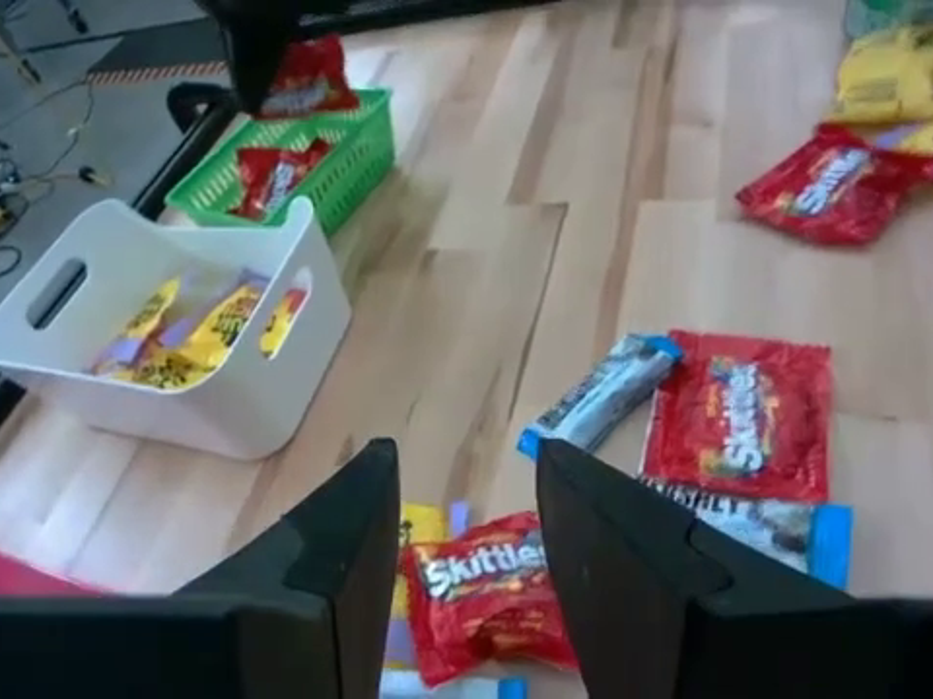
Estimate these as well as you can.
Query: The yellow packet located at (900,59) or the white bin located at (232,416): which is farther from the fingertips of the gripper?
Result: the yellow packet
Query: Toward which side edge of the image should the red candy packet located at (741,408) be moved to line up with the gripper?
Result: left
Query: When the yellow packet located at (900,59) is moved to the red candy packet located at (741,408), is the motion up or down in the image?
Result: down
